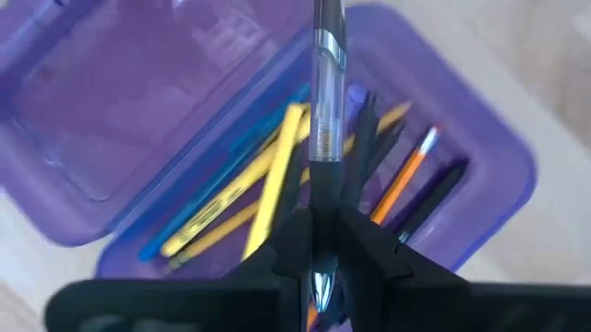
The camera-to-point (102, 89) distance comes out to 18.4 centimeters.
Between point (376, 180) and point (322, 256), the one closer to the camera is point (322, 256).
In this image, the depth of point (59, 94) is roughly 18.4 centimeters.
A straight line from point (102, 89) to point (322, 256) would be 17.4 centimeters long.
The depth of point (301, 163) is 17.5 centimeters.
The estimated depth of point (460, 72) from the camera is 18.5 centimeters.
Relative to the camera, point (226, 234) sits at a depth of 18.7 centimeters.
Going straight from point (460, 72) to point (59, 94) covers 25.0 centimeters.
